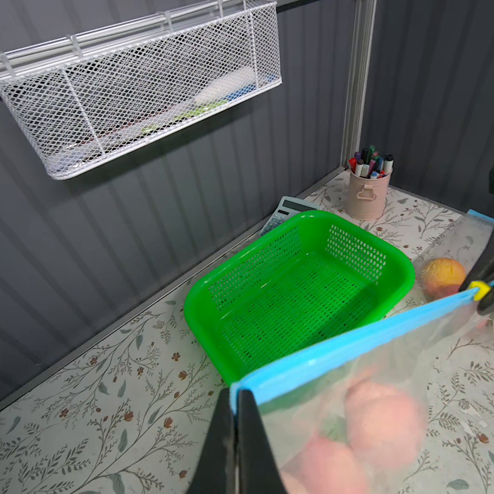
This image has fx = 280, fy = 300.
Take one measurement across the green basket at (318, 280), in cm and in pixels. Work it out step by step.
True size: about 37.4 cm
Edge pixels: (206, 351), (381, 239)
Size in pixels = sqrt((381 - 206)^2 + (351 - 239)^2) = 208 px
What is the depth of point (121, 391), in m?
0.508
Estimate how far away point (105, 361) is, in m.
0.557
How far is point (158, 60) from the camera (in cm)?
36.0
